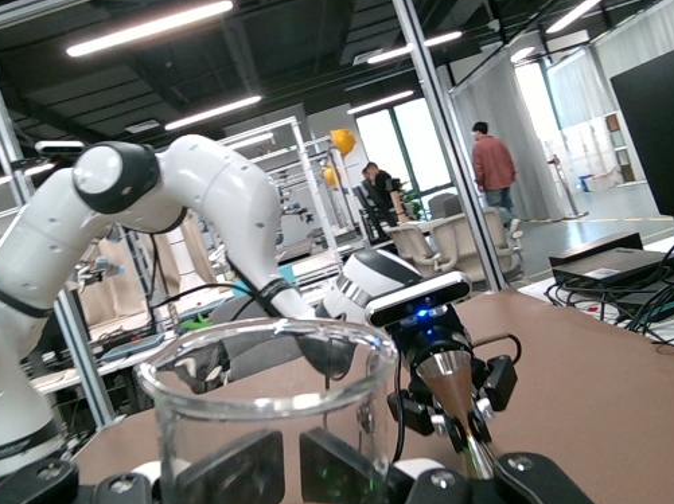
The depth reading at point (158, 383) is 9.7 cm.
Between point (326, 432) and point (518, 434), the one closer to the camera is point (326, 432).
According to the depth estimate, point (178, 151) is 71.7 cm from the camera.
